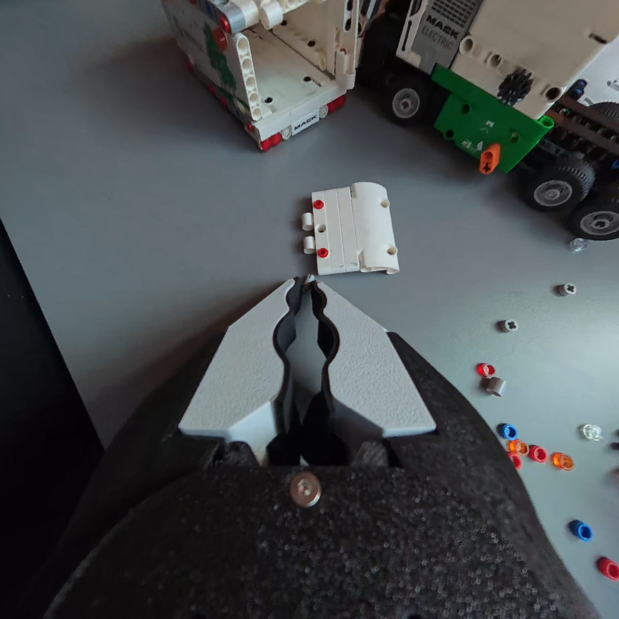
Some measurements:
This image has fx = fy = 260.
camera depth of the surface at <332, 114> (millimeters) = 189
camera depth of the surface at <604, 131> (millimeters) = 154
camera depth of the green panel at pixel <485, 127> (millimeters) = 154
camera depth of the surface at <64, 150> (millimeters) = 173
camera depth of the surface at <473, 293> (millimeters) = 157
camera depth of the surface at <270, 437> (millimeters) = 72
